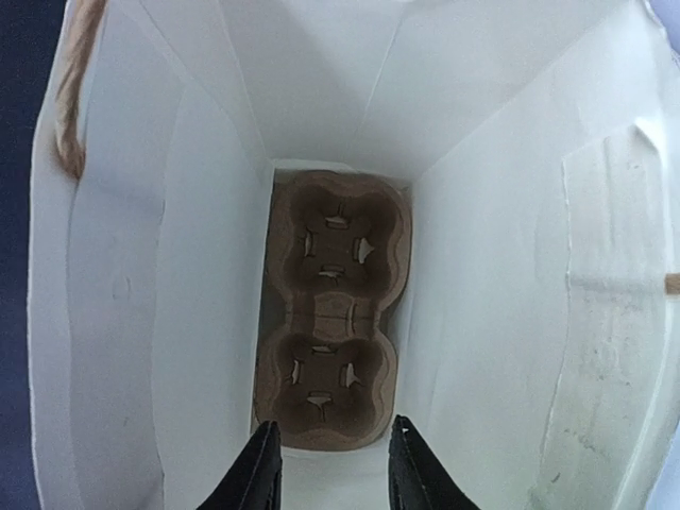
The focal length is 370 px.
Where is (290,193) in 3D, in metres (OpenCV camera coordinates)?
(-0.030, -0.043, 0.266)

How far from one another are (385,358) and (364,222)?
0.108 metres

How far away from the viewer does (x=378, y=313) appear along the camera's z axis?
27.0 centimetres

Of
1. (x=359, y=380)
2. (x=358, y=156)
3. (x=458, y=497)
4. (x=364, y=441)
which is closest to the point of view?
(x=458, y=497)

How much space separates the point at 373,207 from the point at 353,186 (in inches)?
0.99

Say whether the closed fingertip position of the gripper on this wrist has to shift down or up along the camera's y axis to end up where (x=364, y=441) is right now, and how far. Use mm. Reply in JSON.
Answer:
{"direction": "down", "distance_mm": 97}

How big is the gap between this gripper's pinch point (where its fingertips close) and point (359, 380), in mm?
205

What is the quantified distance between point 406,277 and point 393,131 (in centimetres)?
12.5

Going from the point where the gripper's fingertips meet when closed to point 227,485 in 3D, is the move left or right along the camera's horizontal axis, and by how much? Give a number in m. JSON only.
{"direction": "left", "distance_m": 0.022}

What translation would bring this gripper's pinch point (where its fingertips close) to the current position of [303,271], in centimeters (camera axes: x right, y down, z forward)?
(-2.3, -3.8, 18.5)

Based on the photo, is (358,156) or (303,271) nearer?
(358,156)

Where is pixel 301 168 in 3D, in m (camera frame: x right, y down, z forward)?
(-0.022, -0.061, 0.260)

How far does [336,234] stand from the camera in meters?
0.295

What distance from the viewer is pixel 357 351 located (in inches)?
11.11

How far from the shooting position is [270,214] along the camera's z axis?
0.263 meters

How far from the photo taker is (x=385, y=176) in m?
0.267

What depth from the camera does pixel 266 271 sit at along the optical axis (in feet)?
0.854

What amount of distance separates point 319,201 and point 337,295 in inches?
2.88

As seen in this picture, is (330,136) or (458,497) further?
(330,136)

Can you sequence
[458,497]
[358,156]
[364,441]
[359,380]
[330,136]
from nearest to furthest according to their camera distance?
[458,497] < [330,136] < [358,156] < [364,441] < [359,380]

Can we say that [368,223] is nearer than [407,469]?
No

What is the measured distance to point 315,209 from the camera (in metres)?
0.284

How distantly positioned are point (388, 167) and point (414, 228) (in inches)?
2.07

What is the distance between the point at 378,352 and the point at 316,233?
4.15 inches

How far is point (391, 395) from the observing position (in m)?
0.274

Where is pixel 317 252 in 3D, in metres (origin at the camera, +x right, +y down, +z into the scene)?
(-0.011, 0.000, 0.291)

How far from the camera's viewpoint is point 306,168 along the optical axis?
26.3cm
